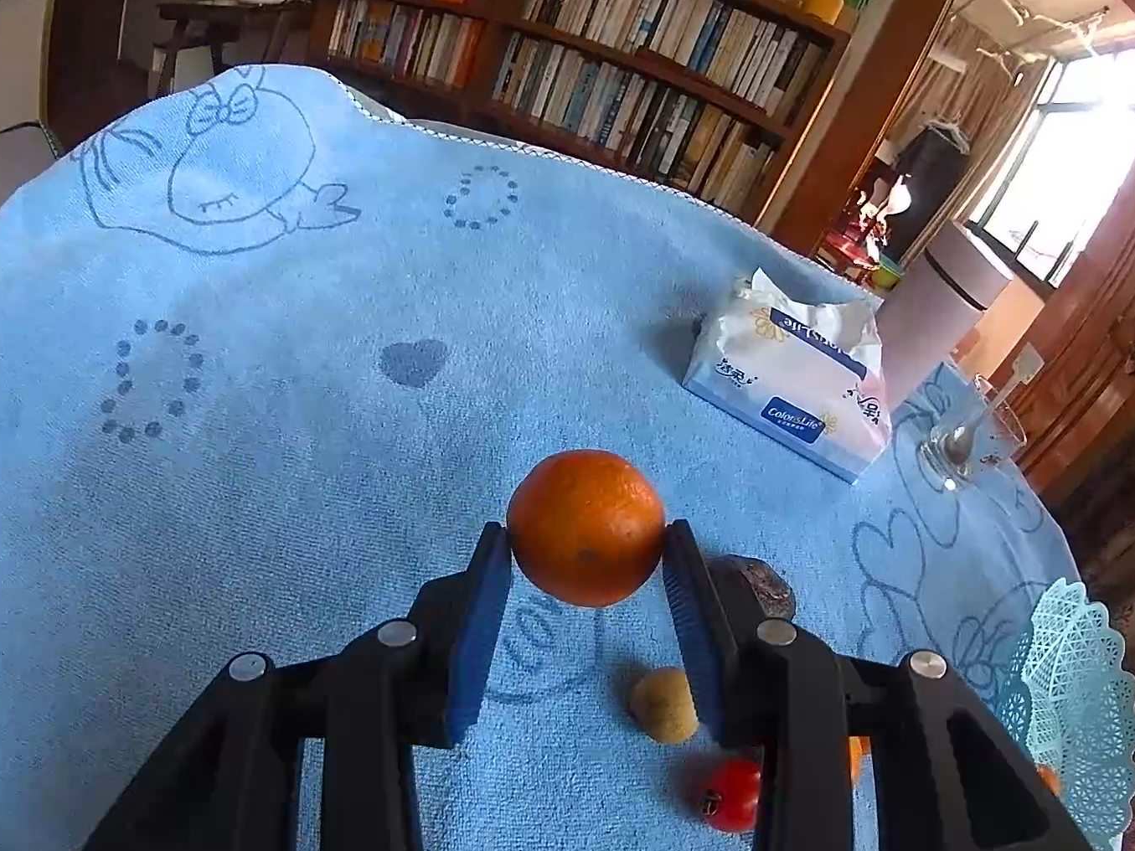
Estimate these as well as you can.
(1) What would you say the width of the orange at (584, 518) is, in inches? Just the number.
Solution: 1.5
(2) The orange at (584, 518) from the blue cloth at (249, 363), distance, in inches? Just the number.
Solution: 6.7
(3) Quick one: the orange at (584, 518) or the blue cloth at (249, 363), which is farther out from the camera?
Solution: blue cloth
